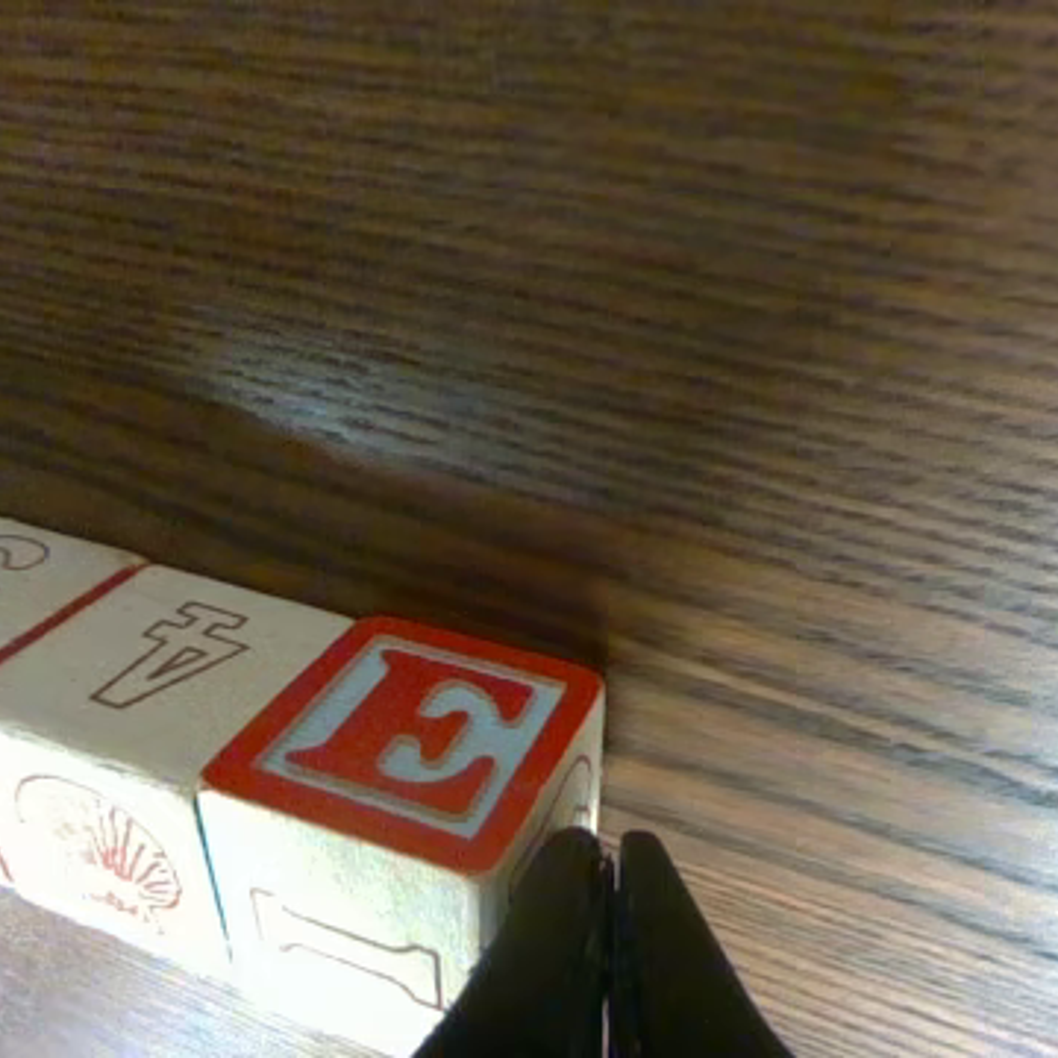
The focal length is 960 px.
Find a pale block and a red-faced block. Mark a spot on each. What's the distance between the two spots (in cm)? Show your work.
Pale block: at (95, 724), depth ≈ 9.5 cm
Red-faced block: at (389, 792), depth ≈ 8.7 cm
Offset in the image plane ≈ 3.2 cm
Depth offset = 9.5 - 8.7 = 0.8 cm
Total distance = √(offset in the image plane² + depth offset²) = √(3.2² + 0.8²) = 3.3 cm
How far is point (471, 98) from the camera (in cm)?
8.1
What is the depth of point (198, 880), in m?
0.093
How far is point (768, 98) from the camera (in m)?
0.073
